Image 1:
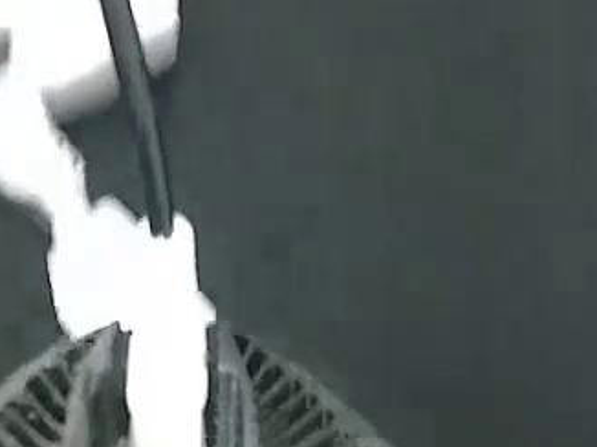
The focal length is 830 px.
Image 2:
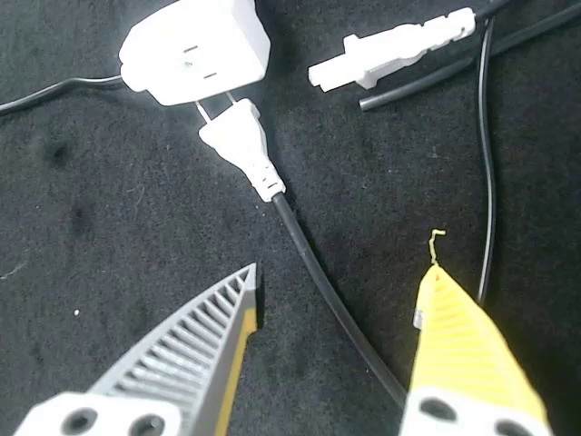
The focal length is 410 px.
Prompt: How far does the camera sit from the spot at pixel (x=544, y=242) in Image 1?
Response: 307 mm

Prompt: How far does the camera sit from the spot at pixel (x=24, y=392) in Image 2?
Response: 186 mm

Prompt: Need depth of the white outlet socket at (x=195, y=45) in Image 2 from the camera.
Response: 150 mm

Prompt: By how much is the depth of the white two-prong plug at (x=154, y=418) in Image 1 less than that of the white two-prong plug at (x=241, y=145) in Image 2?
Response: 41 mm

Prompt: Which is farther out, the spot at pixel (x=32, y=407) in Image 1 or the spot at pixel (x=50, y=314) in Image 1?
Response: the spot at pixel (x=50, y=314) in Image 1

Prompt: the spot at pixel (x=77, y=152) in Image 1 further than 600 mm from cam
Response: no

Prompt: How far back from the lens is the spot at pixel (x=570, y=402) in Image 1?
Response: 296 mm

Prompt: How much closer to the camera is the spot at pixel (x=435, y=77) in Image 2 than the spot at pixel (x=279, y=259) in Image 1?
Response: 131 mm

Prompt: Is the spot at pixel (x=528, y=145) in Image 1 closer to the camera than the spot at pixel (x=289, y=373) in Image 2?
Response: no

